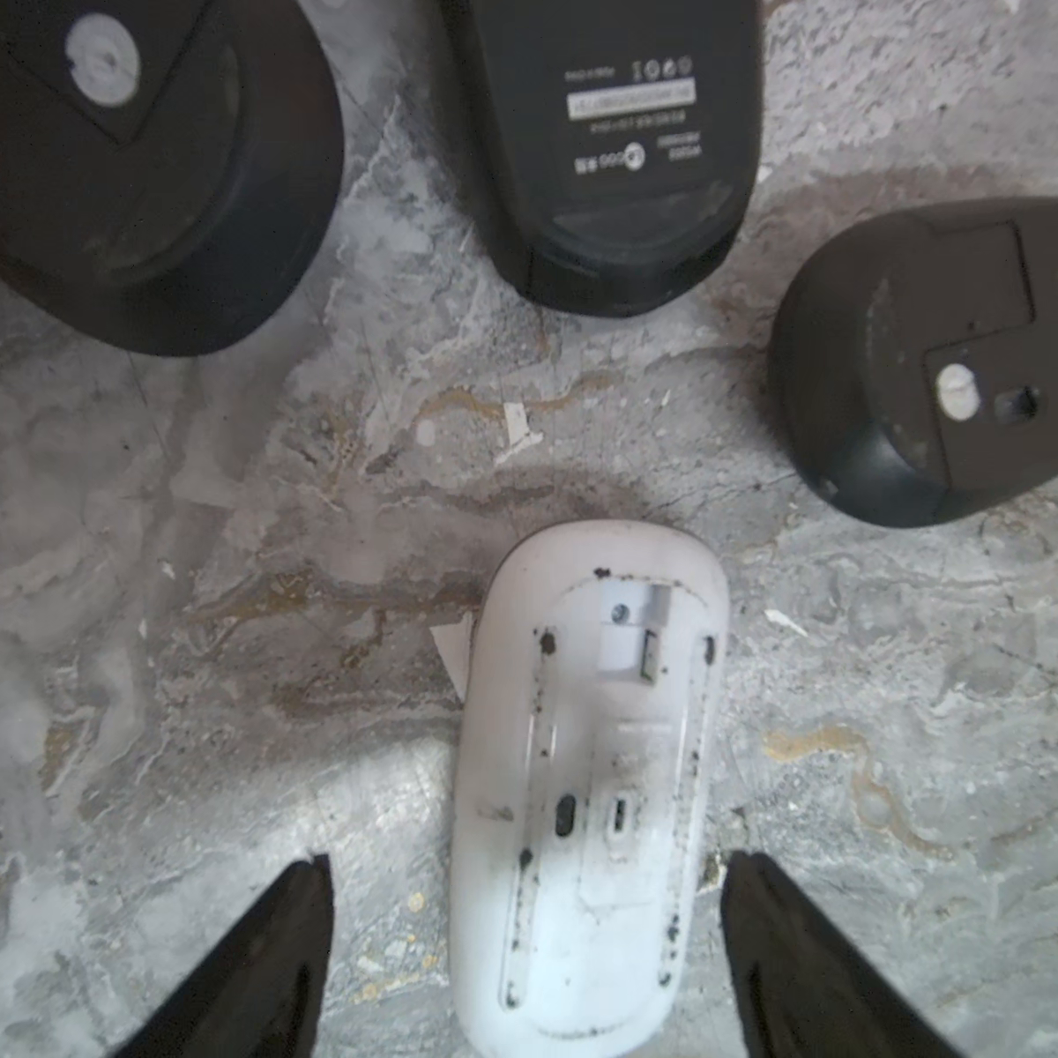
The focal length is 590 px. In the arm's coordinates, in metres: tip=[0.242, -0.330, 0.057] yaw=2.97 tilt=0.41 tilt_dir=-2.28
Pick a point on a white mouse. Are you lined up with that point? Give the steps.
White mouse: at (599, 637)
Spot straight below the gripper: (508, 810)
Offset right in the picture ≈ 0.018 m
Offset up in the picture ≈ 0.031 m
Picture right, in the arm's axes = (cos(yaw), sin(yaw)) = (cos(2.97), sin(2.97)) = (-0.985, 0.171)
Picture up, in the arm's axes = (-sin(yaw), cos(yaw)) = (-0.171, -0.985)
Move = offset right × picture right + offset up × picture up = 0.018 × (-0.985, 0.171) + 0.031 × (-0.171, -0.985) = (-0.023, -0.027) m
Target = tip + move = (0.242, -0.330) + (-0.023, -0.027) = (0.219, -0.357) m
Length of the move = √((-0.023)² + (-0.027)²) = 0.035 m
Lined up (within 0.02 m)? 0.035 ≥ 0.02, so no
